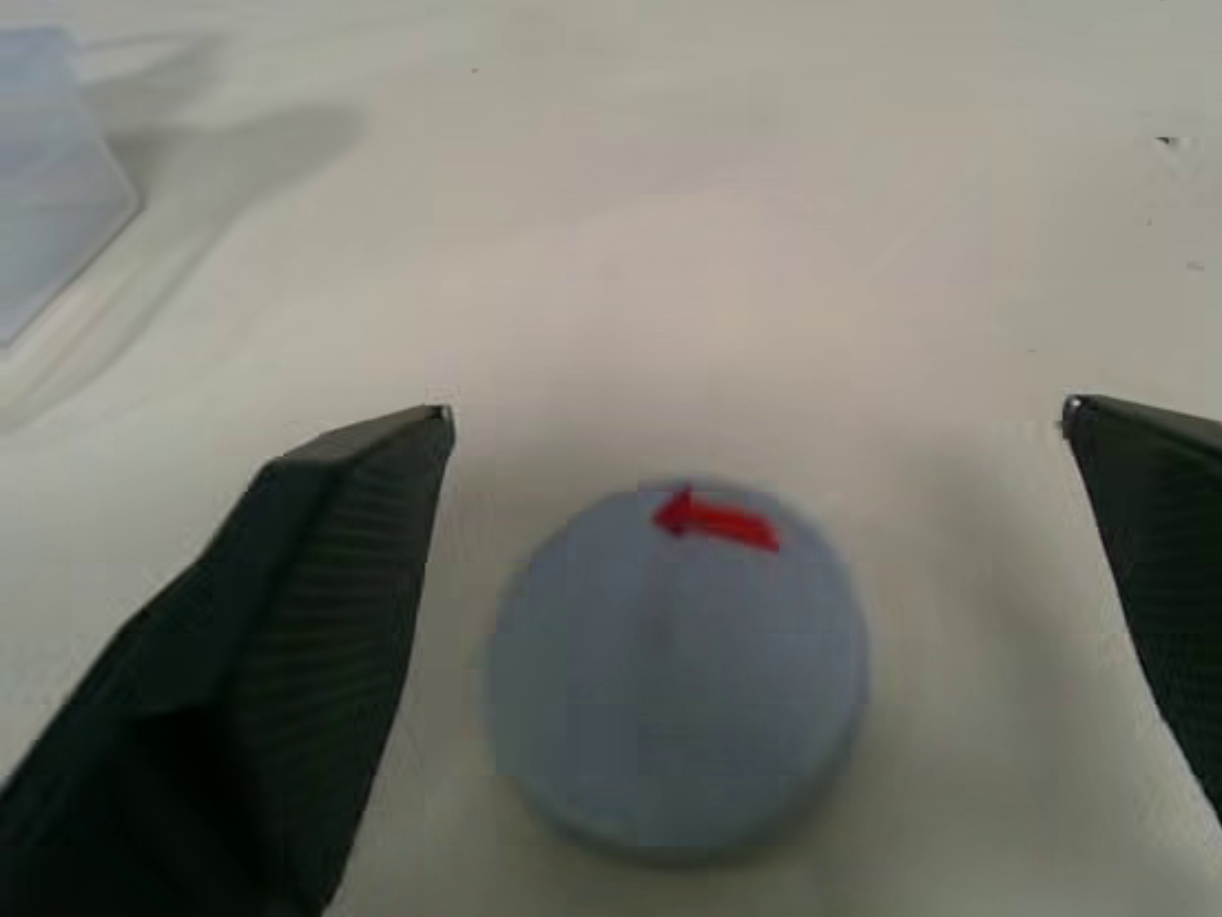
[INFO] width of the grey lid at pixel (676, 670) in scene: 45 mm
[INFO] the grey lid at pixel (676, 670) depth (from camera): 98 mm
